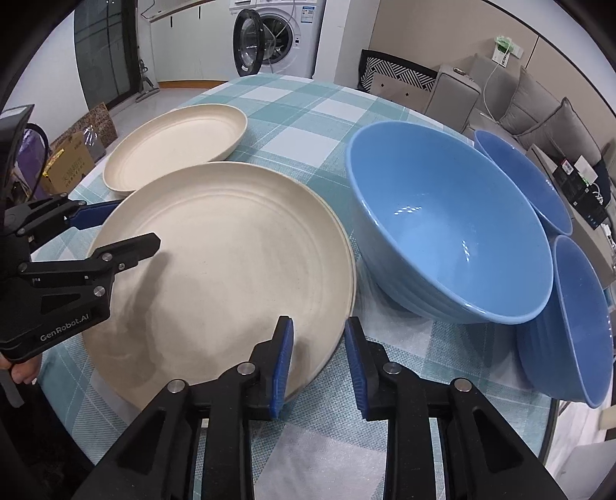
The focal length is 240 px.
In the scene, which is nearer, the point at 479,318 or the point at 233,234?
the point at 479,318

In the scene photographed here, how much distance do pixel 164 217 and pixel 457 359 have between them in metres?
0.27

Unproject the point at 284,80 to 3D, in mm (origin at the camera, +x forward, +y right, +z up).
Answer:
(406, -78, 420)

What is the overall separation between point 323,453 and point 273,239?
0.16 meters

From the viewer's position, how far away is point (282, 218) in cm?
18.4

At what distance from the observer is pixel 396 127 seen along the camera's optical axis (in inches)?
6.08

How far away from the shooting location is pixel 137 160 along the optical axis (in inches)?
8.67

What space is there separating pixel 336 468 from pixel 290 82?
60.6 cm

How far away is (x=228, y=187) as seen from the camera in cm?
18.9

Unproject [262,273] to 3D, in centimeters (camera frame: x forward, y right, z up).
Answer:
(15.9, -3.9, -0.5)

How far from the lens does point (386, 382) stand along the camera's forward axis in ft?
0.23

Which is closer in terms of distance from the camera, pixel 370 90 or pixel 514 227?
pixel 514 227

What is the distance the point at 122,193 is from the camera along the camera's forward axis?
0.16 meters

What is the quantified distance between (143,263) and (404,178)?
0.22 meters

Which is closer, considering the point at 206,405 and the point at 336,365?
the point at 206,405

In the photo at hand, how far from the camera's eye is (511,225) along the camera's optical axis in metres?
0.15

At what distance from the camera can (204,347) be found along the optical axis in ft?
0.43

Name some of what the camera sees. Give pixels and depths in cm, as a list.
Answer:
- large blue bowl (446, 230): 19.5 cm
